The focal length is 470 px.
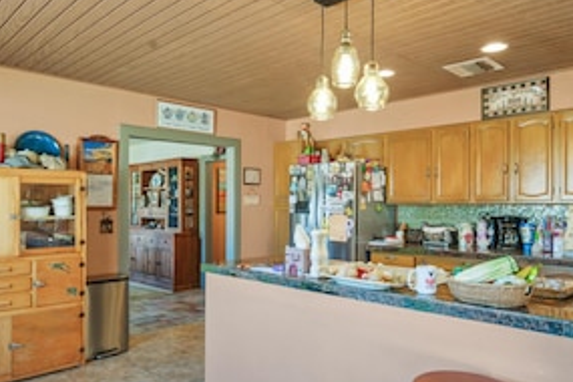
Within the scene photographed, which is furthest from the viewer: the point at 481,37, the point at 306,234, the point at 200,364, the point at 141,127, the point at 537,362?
the point at 141,127

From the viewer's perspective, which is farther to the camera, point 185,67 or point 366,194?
point 366,194

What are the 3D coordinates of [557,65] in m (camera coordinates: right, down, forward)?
(2.18, -1.00, 3.95)

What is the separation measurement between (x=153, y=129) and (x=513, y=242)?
143 inches

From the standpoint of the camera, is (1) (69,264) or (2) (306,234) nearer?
(2) (306,234)

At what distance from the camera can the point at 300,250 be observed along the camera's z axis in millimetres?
2542

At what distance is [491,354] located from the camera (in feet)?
6.04

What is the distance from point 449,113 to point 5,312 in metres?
4.27

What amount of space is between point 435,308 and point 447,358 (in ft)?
0.80

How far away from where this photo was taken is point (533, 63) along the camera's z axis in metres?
3.90

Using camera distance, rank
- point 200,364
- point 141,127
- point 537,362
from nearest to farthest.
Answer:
1. point 537,362
2. point 200,364
3. point 141,127

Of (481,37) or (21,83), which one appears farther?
(21,83)

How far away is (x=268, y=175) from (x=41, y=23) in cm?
347

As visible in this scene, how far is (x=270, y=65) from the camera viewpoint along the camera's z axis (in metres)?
3.92

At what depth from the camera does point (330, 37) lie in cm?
329

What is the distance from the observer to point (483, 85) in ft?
14.8

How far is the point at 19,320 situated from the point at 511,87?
455 cm

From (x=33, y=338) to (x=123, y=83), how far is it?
93.4 inches

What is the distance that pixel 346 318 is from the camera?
232 cm

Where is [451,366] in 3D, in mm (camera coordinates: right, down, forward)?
(672, 728, 1950)

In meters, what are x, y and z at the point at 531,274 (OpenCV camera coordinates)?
(0.94, 0.33, 1.86)

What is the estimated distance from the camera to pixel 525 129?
4193mm

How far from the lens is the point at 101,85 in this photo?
4.49 m
